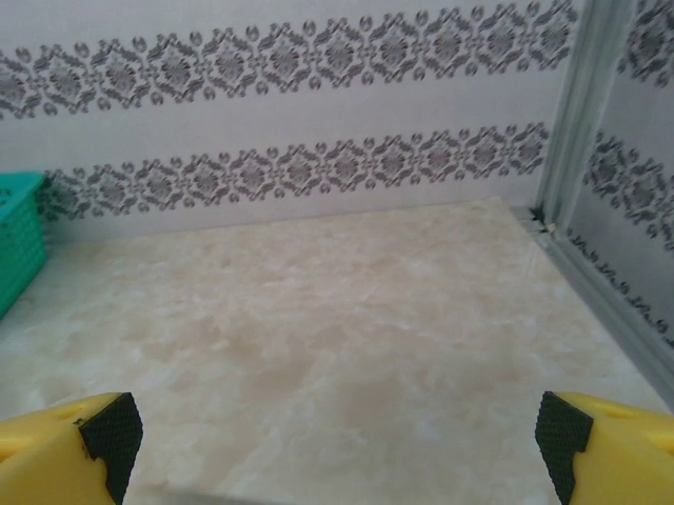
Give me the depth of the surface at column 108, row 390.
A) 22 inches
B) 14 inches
B)
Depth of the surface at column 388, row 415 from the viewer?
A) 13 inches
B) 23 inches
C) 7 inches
A)
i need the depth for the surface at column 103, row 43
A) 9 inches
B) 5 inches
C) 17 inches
C)
